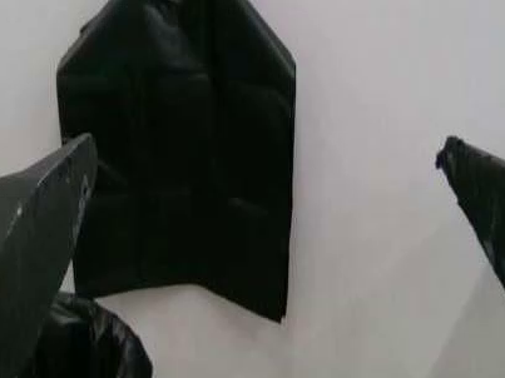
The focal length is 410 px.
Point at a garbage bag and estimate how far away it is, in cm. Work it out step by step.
Pixel: (176, 78)
Opposite edges: (57, 87), (294, 94)
Size in pixels = sqrt((294 - 57)^2 + (94 - 87)^2) = 237 px
Real size ≈ 28.7 cm
Depth = focal length * real size / size in pixels = 410 * 28.7 / 237 = 49.6 cm
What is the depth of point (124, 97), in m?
0.507
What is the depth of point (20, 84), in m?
0.562
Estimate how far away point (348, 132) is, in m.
0.519
